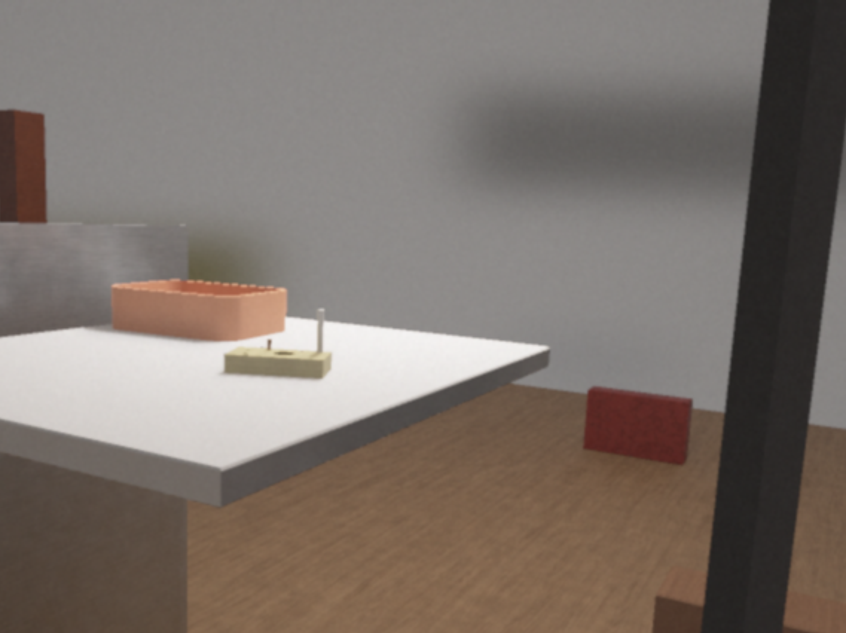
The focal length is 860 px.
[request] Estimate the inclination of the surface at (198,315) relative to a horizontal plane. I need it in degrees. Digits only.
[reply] 90
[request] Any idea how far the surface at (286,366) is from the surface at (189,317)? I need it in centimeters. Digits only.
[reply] 29.6
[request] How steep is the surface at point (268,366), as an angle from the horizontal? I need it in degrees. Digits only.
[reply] 90
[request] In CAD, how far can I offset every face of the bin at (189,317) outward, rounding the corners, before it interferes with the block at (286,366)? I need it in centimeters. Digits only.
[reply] 17.1
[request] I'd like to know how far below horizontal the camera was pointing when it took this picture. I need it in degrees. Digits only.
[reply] 7
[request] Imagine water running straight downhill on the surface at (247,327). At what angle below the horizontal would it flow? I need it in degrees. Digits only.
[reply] 90
